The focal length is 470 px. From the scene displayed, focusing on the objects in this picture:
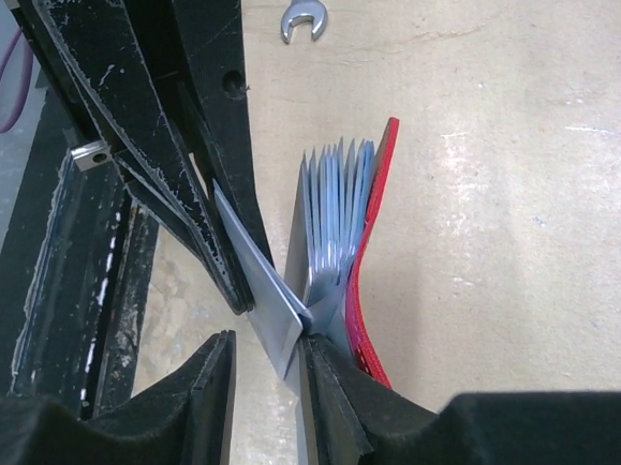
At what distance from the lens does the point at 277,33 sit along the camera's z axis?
0.351 meters

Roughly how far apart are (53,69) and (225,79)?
5.7cm

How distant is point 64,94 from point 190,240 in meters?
0.071

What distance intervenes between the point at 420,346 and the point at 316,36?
22.5 centimetres

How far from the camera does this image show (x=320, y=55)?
13.02 inches

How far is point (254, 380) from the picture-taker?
0.875ft

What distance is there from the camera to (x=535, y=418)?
1.33 inches

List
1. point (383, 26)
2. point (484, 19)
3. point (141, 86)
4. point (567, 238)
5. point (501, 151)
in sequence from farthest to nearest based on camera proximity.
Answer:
point (383, 26) → point (484, 19) → point (501, 151) → point (567, 238) → point (141, 86)

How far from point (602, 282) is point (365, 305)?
0.114 metres

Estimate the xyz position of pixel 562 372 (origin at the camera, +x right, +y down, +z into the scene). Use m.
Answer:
(0.116, 0.065, 0.223)

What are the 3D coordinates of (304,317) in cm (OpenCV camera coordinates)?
(-0.2, 2.5, 13.5)

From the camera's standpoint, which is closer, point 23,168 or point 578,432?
point 578,432

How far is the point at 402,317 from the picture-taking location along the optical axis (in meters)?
0.253

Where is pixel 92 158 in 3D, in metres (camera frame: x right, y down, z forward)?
(-0.093, -0.032, 0.191)

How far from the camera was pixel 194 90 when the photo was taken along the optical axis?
5.84 inches

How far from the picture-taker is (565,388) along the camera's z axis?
22.8 centimetres

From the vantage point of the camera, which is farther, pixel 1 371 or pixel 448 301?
pixel 1 371

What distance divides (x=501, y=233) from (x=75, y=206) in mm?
303

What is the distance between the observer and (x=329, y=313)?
0.136m

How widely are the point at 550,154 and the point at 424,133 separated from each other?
6.8 cm

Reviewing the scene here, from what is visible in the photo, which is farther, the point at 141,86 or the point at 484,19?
the point at 484,19

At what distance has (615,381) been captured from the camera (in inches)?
8.50

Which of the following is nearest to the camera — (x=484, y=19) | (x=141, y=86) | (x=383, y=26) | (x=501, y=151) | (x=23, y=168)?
(x=141, y=86)
